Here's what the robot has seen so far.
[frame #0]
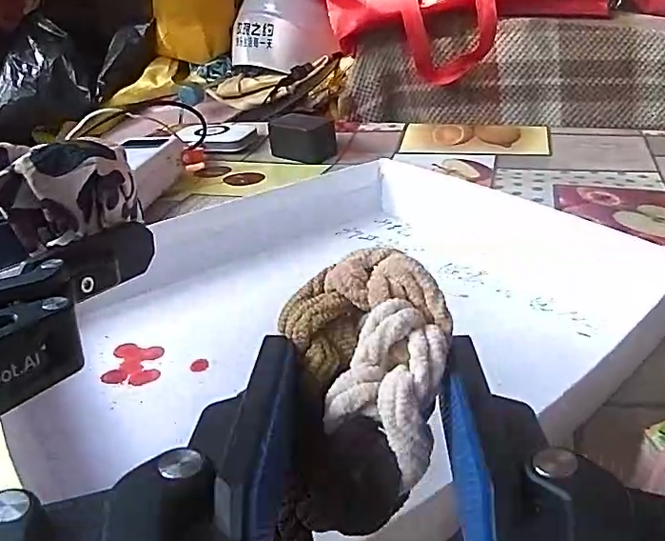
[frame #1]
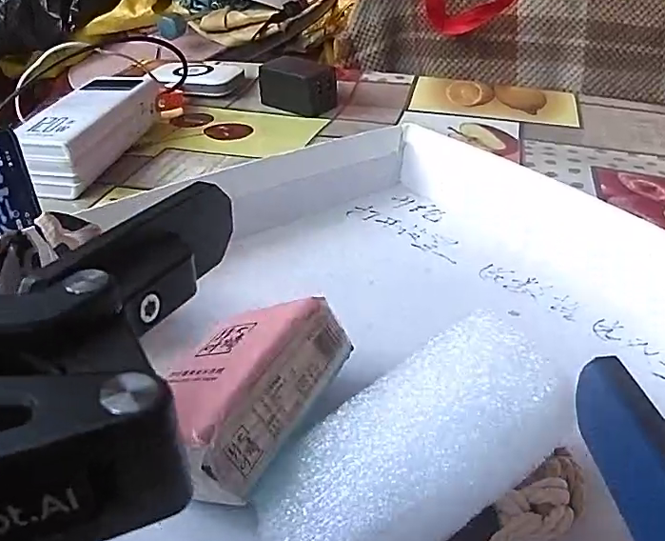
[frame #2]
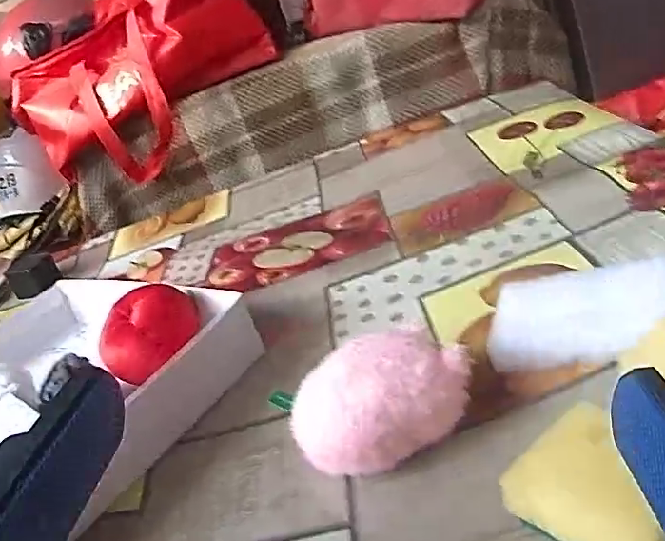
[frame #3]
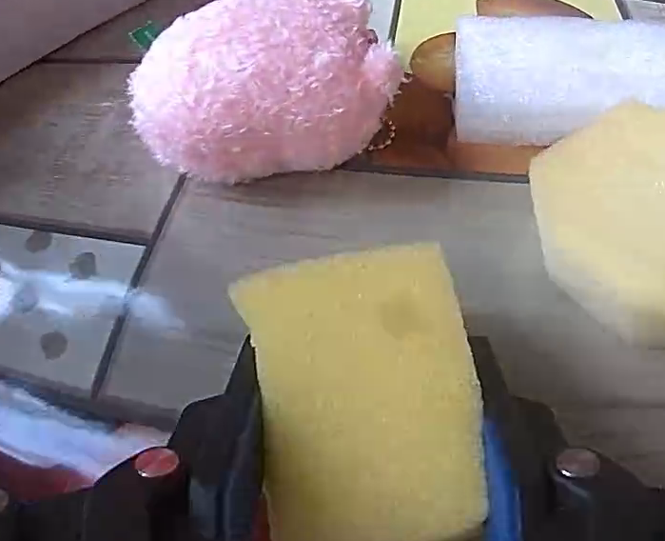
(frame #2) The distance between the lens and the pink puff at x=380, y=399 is 22 centimeters.
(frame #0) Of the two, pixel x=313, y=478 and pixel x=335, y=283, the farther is pixel x=335, y=283.
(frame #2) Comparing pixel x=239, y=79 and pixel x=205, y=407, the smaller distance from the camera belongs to pixel x=205, y=407.
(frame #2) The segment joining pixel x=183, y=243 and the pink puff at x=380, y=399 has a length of 43 centimeters.
